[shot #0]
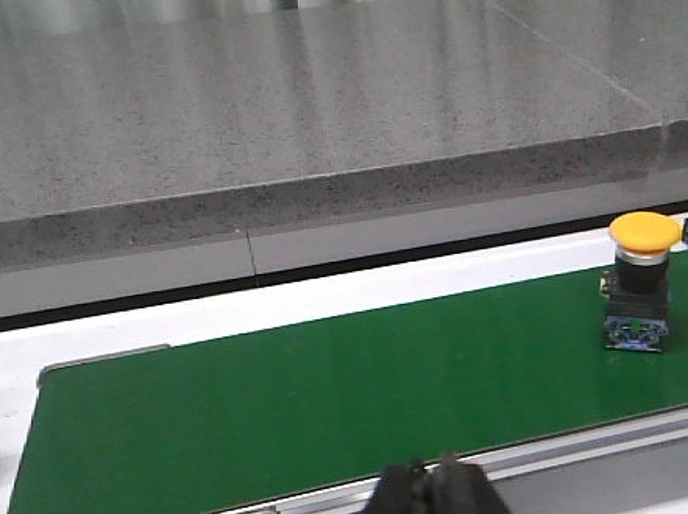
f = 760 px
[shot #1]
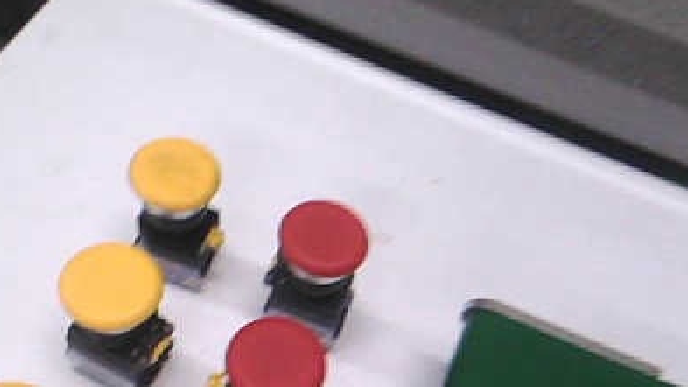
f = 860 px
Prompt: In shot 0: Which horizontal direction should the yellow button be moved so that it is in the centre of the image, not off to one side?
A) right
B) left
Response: B

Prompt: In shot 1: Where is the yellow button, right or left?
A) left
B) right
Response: A

